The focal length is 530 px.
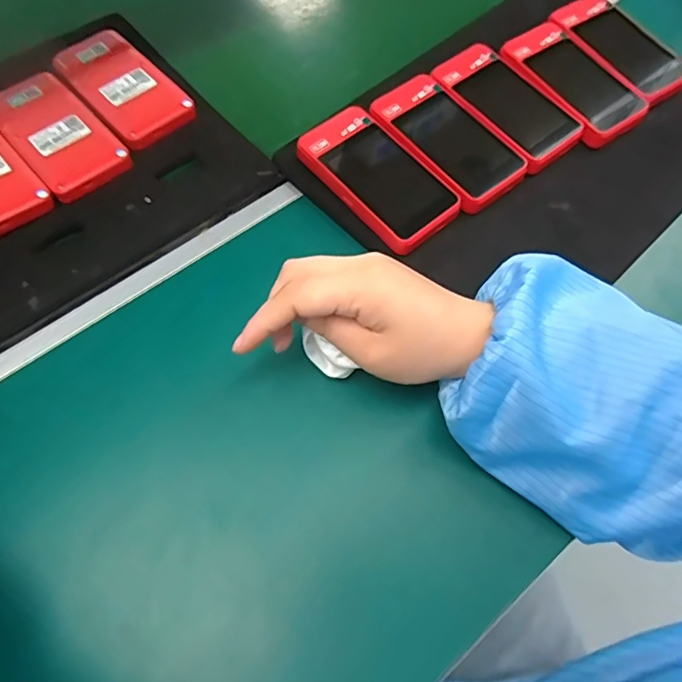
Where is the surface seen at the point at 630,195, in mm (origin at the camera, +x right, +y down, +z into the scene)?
(229, -115, 416)

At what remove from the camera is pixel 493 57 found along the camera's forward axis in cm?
43.3

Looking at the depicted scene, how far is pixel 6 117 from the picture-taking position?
16.02 inches

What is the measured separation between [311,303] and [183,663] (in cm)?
25.9

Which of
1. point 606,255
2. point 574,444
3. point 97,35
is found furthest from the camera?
point 97,35

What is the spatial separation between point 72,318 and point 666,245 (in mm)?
437

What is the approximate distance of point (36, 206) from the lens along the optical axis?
371 millimetres

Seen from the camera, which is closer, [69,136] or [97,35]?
[69,136]

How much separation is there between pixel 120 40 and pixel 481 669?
0.605 m

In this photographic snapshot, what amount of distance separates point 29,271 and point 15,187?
0.061 metres

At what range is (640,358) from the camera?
0.280m

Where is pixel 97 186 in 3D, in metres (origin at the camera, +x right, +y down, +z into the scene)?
(-0.179, -0.114, 0.388)

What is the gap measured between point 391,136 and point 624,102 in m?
0.200

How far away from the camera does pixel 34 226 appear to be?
379mm

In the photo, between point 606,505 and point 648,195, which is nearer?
point 606,505

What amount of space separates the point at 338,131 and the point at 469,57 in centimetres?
13.8

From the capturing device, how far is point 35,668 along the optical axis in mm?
287

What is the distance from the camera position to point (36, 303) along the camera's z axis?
0.348 metres

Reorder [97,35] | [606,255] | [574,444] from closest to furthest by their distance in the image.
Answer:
[574,444] → [606,255] → [97,35]

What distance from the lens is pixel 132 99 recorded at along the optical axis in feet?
1.360

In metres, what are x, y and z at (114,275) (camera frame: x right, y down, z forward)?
(-0.164, -0.048, 0.381)

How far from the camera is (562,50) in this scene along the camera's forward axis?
1.471 feet

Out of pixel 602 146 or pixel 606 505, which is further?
pixel 602 146
